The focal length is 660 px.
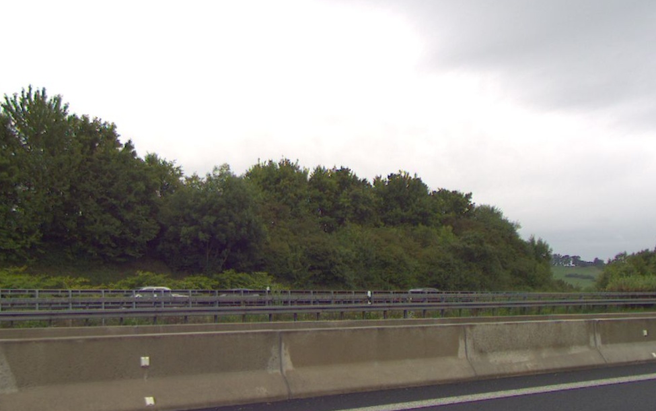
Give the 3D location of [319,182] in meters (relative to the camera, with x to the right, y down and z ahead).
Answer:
(-0.96, -2.11, 68.00)

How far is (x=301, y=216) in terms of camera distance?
60730 millimetres

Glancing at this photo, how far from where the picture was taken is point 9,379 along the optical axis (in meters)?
5.99

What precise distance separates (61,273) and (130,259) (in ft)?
25.1

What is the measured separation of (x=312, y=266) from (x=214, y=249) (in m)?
9.42

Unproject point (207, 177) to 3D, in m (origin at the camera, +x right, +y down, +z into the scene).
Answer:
(-9.20, -2.10, 50.13)

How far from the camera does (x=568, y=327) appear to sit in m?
12.4

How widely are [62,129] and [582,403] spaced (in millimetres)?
46813

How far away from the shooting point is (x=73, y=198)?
1769 inches

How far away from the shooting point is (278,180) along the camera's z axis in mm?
63398

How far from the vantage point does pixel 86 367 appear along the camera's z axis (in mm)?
6530

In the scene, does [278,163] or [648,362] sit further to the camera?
[278,163]

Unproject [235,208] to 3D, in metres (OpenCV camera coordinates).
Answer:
(-7.26, 0.17, 51.92)

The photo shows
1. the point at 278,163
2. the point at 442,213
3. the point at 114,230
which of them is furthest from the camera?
the point at 442,213

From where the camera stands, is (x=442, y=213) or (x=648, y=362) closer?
(x=648, y=362)

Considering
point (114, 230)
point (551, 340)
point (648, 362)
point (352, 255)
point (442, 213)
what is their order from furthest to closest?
point (442, 213) > point (352, 255) > point (114, 230) > point (648, 362) > point (551, 340)

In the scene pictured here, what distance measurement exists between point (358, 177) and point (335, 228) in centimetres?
1093

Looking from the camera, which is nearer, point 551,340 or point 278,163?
point 551,340

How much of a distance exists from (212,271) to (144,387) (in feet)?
140

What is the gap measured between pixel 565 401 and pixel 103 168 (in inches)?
1683

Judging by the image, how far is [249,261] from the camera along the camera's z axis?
178 ft

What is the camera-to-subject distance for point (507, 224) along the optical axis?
8252 cm

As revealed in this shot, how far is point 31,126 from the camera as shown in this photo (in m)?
45.1
